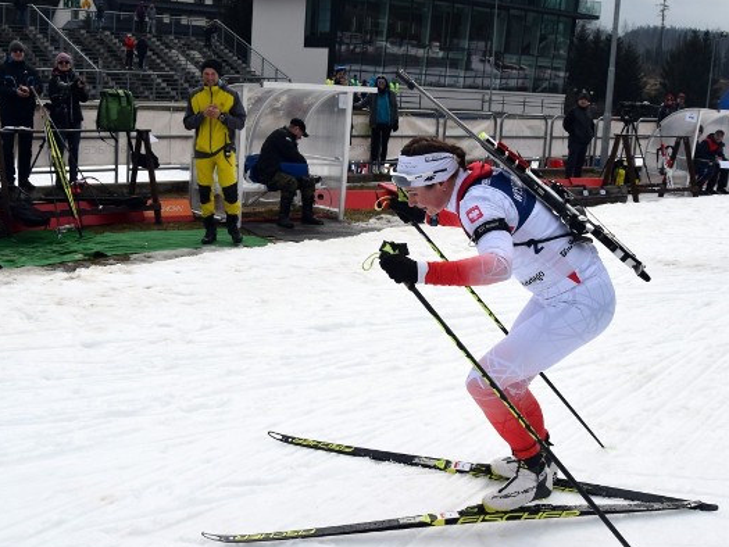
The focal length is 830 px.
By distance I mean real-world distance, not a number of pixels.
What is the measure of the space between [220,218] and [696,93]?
7343cm

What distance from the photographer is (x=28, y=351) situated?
628 cm

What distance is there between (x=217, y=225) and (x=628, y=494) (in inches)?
297

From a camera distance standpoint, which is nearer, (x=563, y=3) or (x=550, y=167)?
(x=550, y=167)

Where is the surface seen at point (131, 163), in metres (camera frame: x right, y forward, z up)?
(-3.54, 12.53, 1.68)

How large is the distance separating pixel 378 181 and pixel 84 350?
10353mm

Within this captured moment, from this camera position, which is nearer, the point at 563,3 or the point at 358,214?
the point at 358,214

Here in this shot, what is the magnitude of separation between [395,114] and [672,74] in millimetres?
68977

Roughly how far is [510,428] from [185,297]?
14.7 feet

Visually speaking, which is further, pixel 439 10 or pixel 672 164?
pixel 439 10

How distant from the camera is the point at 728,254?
38.2 ft

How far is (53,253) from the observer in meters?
9.16

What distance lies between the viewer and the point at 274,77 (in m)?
43.3

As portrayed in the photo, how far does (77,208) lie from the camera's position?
10.1 metres

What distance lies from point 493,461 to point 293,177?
24.0 ft

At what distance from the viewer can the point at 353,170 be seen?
1552cm

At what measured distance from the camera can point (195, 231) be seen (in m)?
10.9

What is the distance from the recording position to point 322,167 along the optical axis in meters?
13.1

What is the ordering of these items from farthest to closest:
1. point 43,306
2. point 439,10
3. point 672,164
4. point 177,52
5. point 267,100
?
point 439,10
point 177,52
point 672,164
point 267,100
point 43,306

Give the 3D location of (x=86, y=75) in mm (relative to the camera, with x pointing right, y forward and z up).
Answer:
(-10111, 29908, 7205)

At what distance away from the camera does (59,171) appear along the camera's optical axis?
31.9 feet

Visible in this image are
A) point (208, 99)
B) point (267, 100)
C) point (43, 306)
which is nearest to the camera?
point (43, 306)

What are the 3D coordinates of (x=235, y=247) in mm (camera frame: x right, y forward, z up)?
(-1564, 10052, 313)
